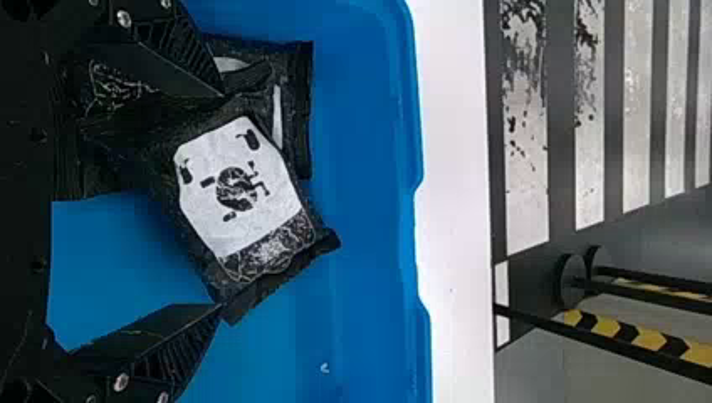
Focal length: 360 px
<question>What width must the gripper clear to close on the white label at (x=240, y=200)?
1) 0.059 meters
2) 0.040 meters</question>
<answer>1</answer>
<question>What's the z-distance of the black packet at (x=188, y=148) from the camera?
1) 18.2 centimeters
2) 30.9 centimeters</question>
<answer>1</answer>
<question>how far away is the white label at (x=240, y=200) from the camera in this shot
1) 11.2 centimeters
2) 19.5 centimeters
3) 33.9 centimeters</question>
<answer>2</answer>
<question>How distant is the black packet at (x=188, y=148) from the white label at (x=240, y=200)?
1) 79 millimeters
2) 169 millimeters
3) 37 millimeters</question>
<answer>3</answer>
